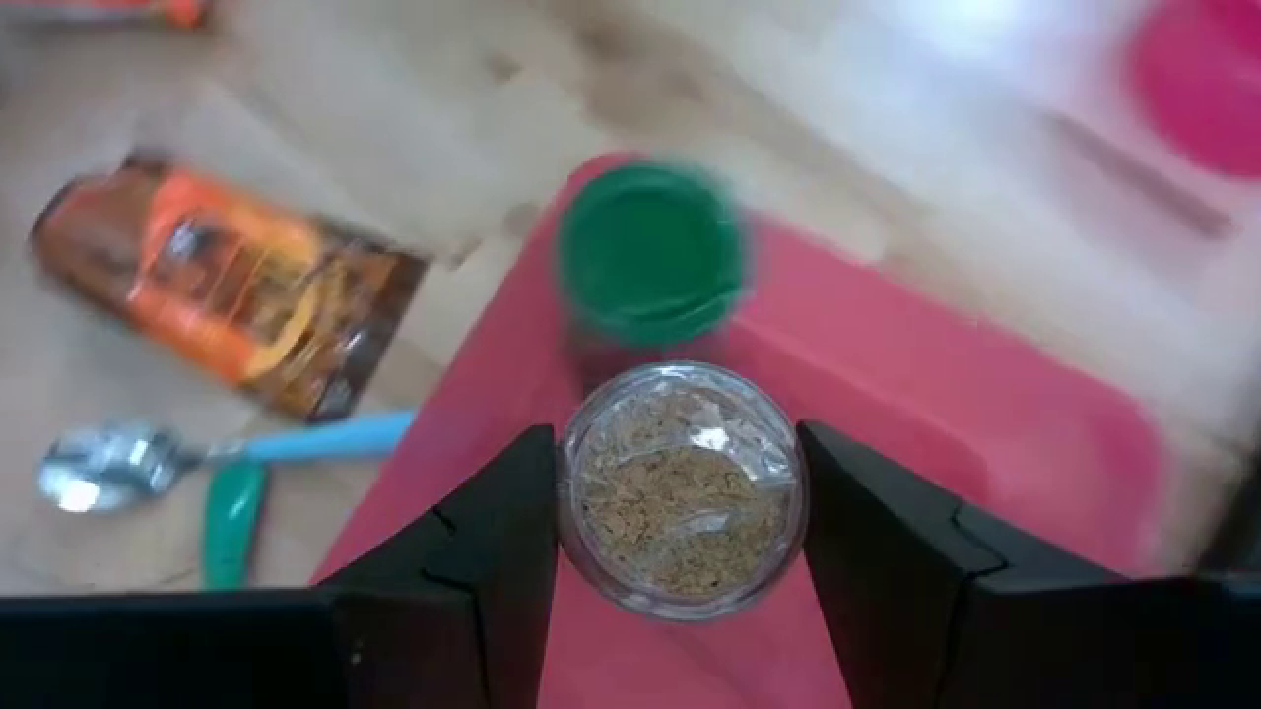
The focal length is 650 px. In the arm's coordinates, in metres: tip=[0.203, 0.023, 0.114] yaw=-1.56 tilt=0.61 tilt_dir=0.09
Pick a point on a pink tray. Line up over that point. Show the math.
Pink tray: pixel (946, 453)
Going straight down, the gripper lands at: (689, 458)
Error right in the image ≈ 0.101 m
Error up in the image ≈ 0.012 m
Image right, in the arm's axes = (cos(yaw), sin(yaw)) = (cos(-1.56), sin(-1.56)) = (0.011, -1.000)
Image up, in the arm's axes = (-sin(yaw), cos(yaw)) = (1.000, 0.011)
Move = error right * image right + error up * image up = 0.101 * (0.011, -1.000) + 0.012 * (1.000, 0.011) = (0.013, -0.101) m
Goal = tip + move = (0.203, 0.023) + (0.013, -0.101) = (0.216, -0.078) m
Length of the move = sqrt(0.013^2 + (-0.101)^2) = 0.102 m
Lined up before moving (within 0.02 m)? 0.102 >= 0.02, so no
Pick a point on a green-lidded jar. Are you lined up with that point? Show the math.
Green-lidded jar: pixel (651, 251)
Going straight down, the gripper lands at: (689, 458)
Error right in the image ≈ -0.006 m
Error up in the image ≈ 0.048 m
Image right, in the arm's axes = (cos(yaw), sin(yaw)) = (cos(-1.56), sin(-1.56)) = (0.011, -1.000)
Image up, in the arm's axes = (-sin(yaw), cos(yaw)) = (1.000, 0.011)
Move = error right * image right + error up * image up = -0.006 * (0.011, -1.000) + 0.048 * (1.000, 0.011) = (0.048, 0.007) m
Goal = tip + move = (0.203, 0.023) + (0.048, 0.007) = (0.251, 0.030) m
Length of the move = sqrt(0.048^2 + 0.007^2) = 0.049 m
Lined up (within 0.02 m)? 0.049 >= 0.02, so no
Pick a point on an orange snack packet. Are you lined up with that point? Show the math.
Orange snack packet: pixel (233, 286)
Going straight down, the gripper lands at: (689, 458)
Error right in the image ≈ -0.167 m
Error up in the image ≈ 0.075 m
Image right, in the arm's axes = (cos(yaw), sin(yaw)) = (cos(-1.56), sin(-1.56)) = (0.011, -1.000)
Image up, in the arm's axes = (-sin(yaw), cos(yaw)) = (1.000, 0.011)
Move = error right * image right + error up * image up = -0.167 * (0.011, -1.000) + 0.075 * (1.000, 0.011) = (0.073, 0.168) m
Goal = tip + move = (0.203, 0.023) + (0.073, 0.168) = (0.276, 0.191) m
Length of the move = sqrt(0.073^2 + 0.168^2) = 0.183 m
Lined up (within 0.02 m)? 0.183 >= 0.02, so no
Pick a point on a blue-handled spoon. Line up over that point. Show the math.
Blue-handled spoon: pixel (134, 465)
Going straight down, the gripper lands at: (689, 458)
Error right in the image ≈ -0.196 m
Error up in the image ≈ 0.007 m
Image right, in the arm's axes = (cos(yaw), sin(yaw)) = (cos(-1.56), sin(-1.56)) = (0.011, -1.000)
Image up, in the arm's axes = (-sin(yaw), cos(yaw)) = (1.000, 0.011)
Move = error right * image right + error up * image up = -0.196 * (0.011, -1.000) + 0.007 * (1.000, 0.011) = (0.005, 0.196) m
Goal = tip + move = (0.203, 0.023) + (0.005, 0.196) = (0.208, 0.219) m
Length of the move = sqrt(0.005^2 + 0.196^2) = 0.196 m
Lined up before moving (within 0.02 m)? 0.196 >= 0.02, so no
